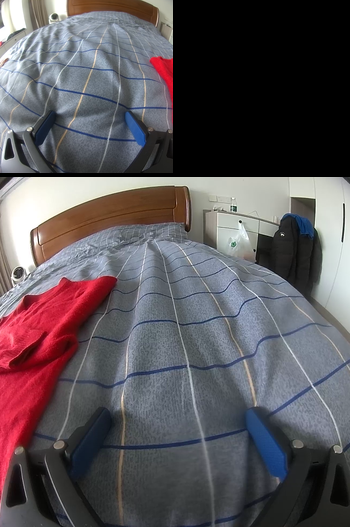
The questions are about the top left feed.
larger camera distance pixel [61, 153] or the grey checked bedspread at [85, 74] - the grey checked bedspread at [85, 74]
pixel [91, 115] distance from lens - 0.085 metres
pixel [129, 84] compared to pixel [114, 31], nearer - pixel [129, 84]
sensor-to-pixel [96, 29] distance - 0.299 metres
pixel [134, 86] camera depth - 0.109 metres
spatial distance pixel [114, 31] to the grey checked bedspread at [85, 74] - 0.306 metres
